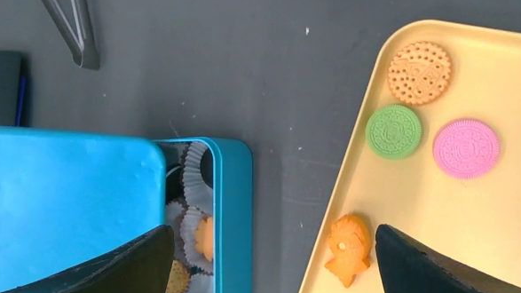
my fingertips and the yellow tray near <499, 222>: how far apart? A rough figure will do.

The fingertips are 8 in from the yellow tray near <499, 222>.

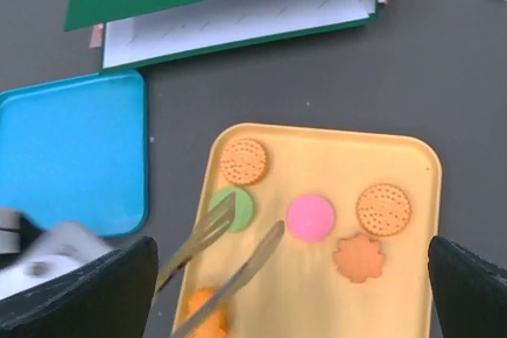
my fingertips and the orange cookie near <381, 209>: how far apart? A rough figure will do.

The fingertips are 11 in from the orange cookie near <381, 209>.

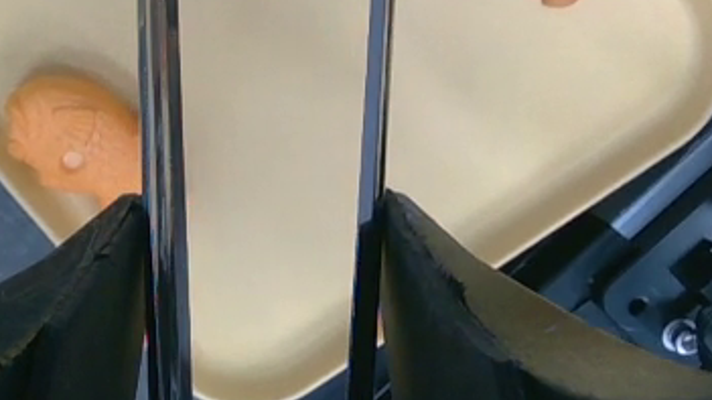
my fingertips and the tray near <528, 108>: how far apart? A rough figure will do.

The fingertips are 6 in from the tray near <528, 108>.

